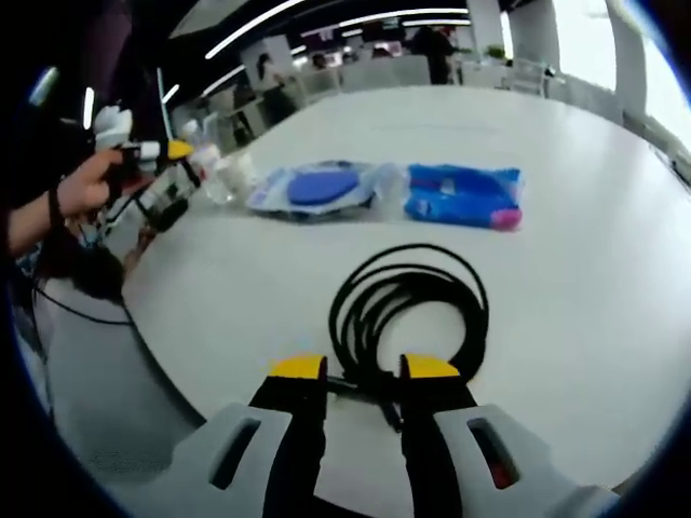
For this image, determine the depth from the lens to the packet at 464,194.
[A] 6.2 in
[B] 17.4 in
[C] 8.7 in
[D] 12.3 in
[C] 8.7 in
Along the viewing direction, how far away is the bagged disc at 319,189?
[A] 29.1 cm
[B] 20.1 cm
[A] 29.1 cm
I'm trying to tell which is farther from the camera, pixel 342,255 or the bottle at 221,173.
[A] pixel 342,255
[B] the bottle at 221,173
[B] the bottle at 221,173
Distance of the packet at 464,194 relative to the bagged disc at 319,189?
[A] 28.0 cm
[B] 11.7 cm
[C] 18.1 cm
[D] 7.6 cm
[C] 18.1 cm
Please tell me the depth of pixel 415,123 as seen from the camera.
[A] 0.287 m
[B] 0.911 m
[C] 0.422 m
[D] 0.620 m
[C] 0.422 m
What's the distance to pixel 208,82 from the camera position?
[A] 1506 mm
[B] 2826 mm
[B] 2826 mm
